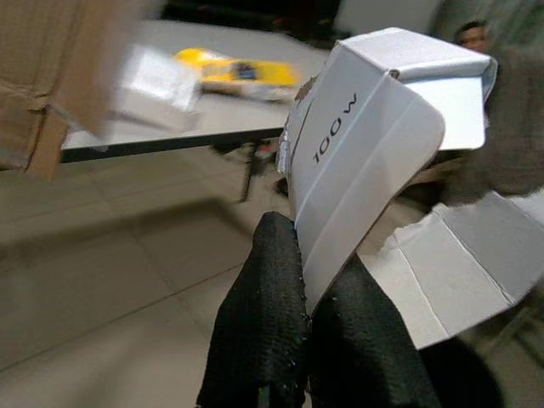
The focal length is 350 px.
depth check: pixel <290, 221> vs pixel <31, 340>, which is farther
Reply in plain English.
My answer is pixel <31, 340>.
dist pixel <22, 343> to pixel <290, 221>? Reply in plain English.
The distance is about 105.1 cm.
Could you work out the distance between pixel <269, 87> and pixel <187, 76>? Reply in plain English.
Looks like 13.9 cm.
